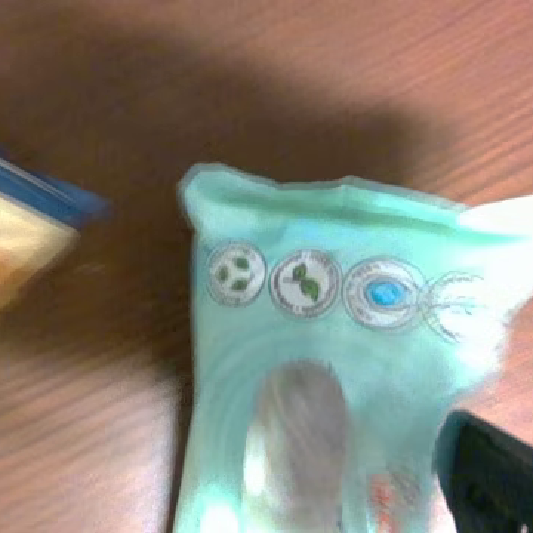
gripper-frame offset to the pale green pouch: 2.5 cm to the right, 2.4 cm up and 2.5 cm forward
